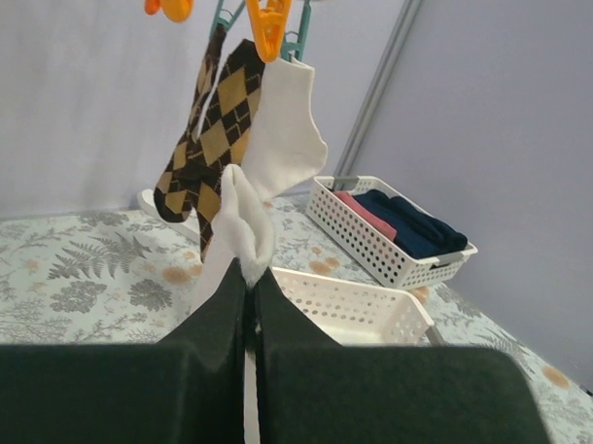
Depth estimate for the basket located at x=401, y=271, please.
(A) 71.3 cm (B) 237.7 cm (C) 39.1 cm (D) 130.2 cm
A

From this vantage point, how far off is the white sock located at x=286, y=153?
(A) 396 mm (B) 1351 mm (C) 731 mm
A

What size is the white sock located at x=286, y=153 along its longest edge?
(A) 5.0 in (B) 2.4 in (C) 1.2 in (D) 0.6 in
A

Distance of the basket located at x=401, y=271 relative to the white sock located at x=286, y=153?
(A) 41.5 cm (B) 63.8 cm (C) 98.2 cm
A

